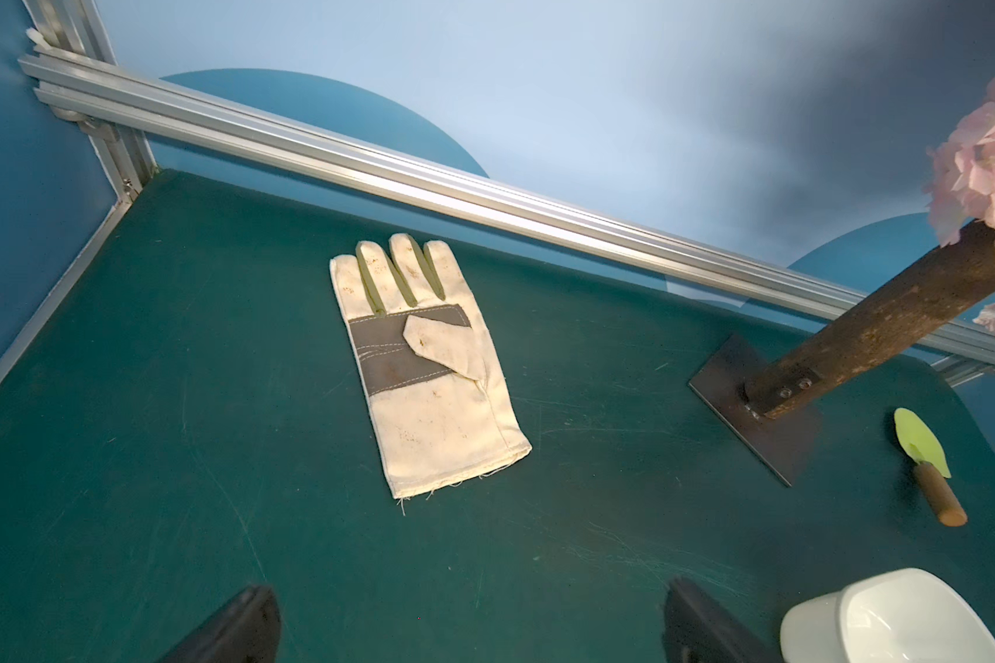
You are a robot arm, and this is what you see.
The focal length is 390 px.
### What distance lies between the glove seen at (436, 389) and the tips of the gripper, in centimeters? Roughly is fine. Write numbers in words.
Twenty-five centimetres

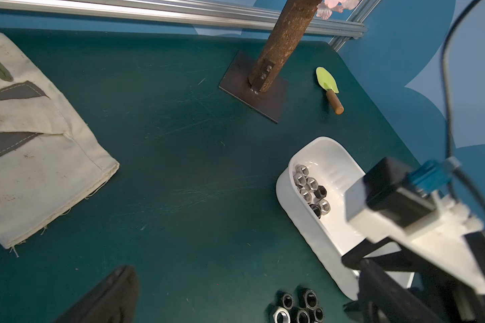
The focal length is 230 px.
### What distance lies between the white storage box seen at (321, 158) and the tips of the gripper, in centimeters? Roughly is fine. Write numbers in words.
Thirty-seven centimetres

